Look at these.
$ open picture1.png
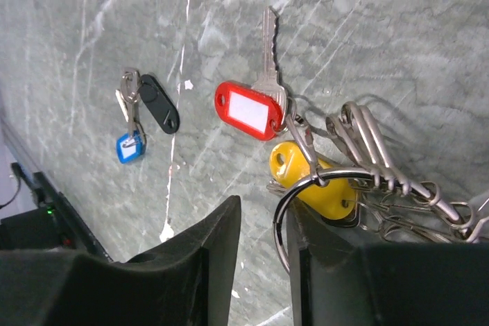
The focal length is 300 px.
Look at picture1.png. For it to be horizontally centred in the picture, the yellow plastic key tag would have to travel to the left.
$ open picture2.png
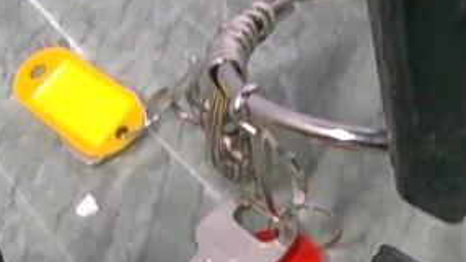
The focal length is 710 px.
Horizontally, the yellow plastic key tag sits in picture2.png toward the left.
